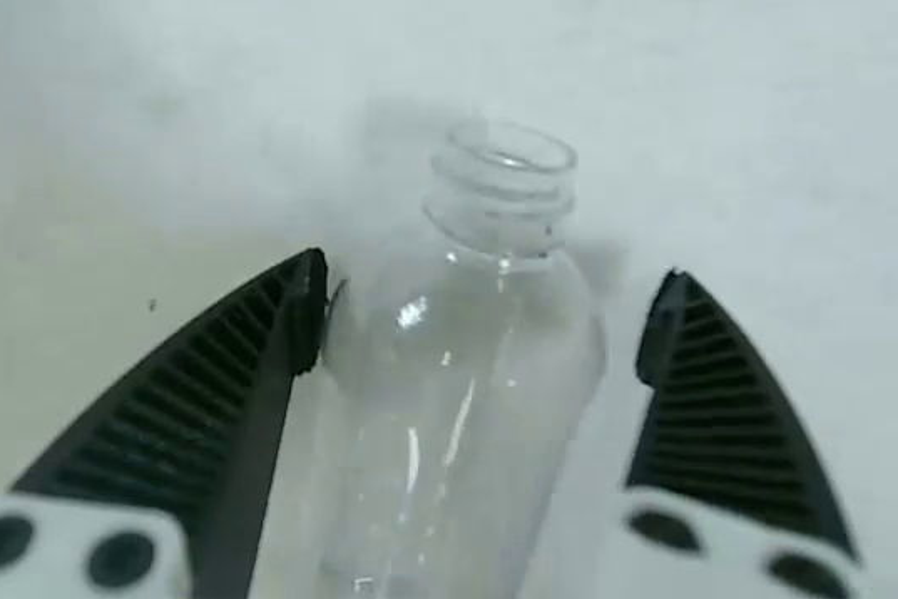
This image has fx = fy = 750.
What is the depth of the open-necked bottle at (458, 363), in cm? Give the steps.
Physical span ≈ 4.9 cm
Endpoints: (328, 359), (602, 369)
Span in the image = √((602 - 328)² + (369 - 359)²) = 274 px
Distance = focal length × physical span / span in the image = 750 × 4.9 / 274 = 13.4 cm
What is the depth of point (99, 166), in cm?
12.8
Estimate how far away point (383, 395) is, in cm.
13.7
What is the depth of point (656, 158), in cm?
12.3
